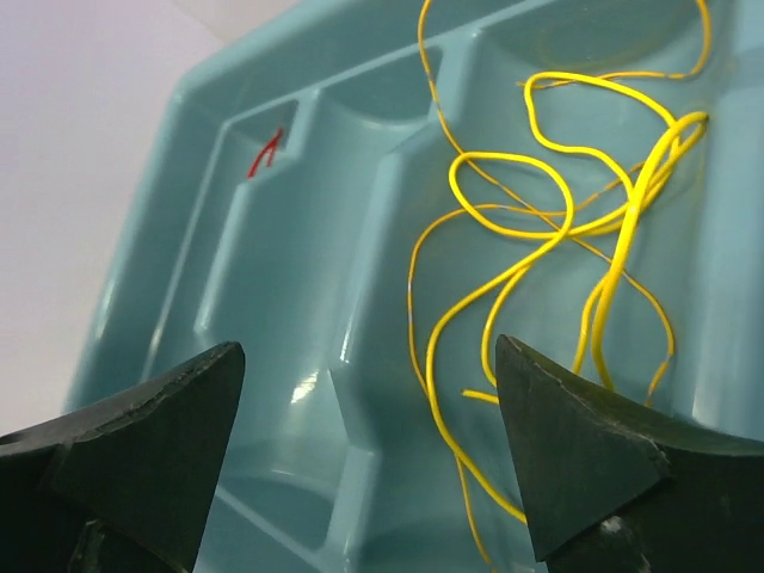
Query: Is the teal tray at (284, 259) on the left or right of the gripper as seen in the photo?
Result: Left
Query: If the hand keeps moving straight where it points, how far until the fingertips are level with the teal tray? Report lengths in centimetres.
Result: 11.8 cm
